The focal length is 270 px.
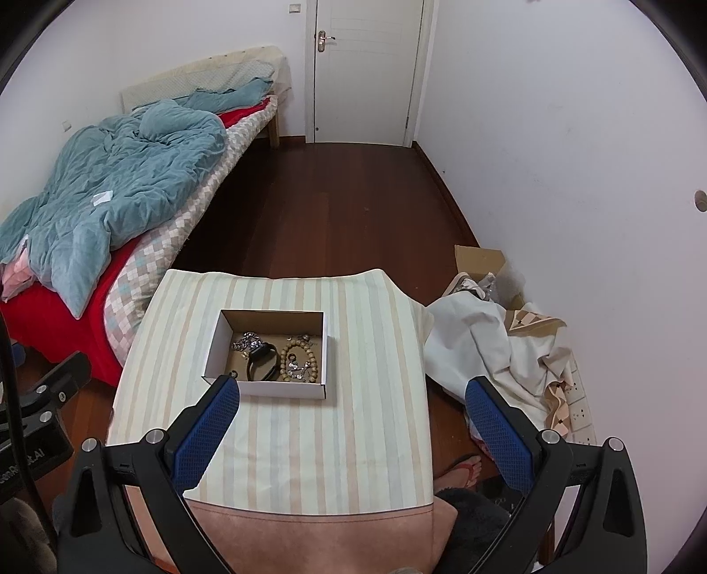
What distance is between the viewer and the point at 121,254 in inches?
19.81

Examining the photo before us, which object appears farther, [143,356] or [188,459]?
[143,356]

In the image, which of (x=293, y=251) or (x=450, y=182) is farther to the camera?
(x=450, y=182)

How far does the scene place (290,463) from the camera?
13.30 inches

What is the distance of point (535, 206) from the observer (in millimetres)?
767

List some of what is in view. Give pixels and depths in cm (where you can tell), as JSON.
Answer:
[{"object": "small white cardboard box", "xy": [269, 388], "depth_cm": 36.4}, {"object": "silver chain", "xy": [245, 342]}]

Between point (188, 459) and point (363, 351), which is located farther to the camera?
point (363, 351)

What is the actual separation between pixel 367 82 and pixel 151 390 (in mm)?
2334

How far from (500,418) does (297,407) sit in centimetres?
36.4

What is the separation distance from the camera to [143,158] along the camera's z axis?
797mm

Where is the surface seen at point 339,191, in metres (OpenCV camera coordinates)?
(-0.077, -0.663, 1.578)

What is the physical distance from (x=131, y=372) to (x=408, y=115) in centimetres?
245.4

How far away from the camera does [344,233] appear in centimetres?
133.2

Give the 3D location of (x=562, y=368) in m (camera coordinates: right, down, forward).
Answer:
(0.589, 0.190, 0.575)

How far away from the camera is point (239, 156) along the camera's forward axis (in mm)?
1076

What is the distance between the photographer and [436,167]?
1.726 metres

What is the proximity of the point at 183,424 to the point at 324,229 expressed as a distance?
1.333 m

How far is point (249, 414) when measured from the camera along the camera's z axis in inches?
14.85
